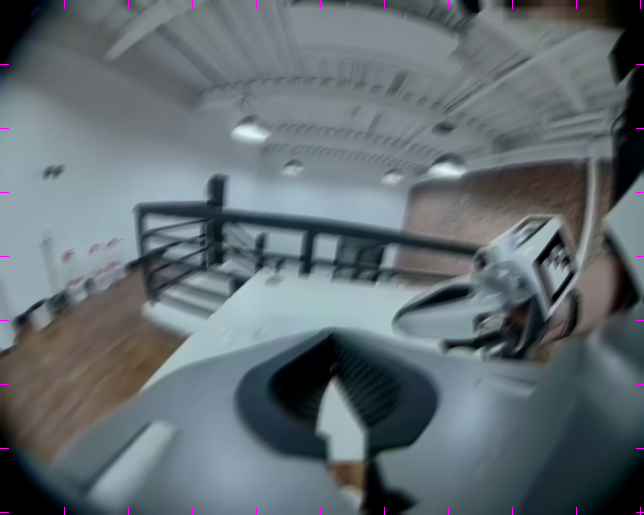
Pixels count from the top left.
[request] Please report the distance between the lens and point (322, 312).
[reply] ~1.6 feet.
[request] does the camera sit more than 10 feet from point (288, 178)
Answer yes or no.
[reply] Yes.
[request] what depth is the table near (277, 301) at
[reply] ~1.7 feet.
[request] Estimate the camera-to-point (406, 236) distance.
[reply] ~2.7 feet.
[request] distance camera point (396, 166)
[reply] ~17.4 feet.
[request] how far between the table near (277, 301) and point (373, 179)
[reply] ~19.9 feet.
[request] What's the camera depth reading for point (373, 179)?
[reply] ~17.9 feet.
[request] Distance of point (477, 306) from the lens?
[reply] ~0.4 feet.
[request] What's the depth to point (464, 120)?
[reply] ~5.9 feet.
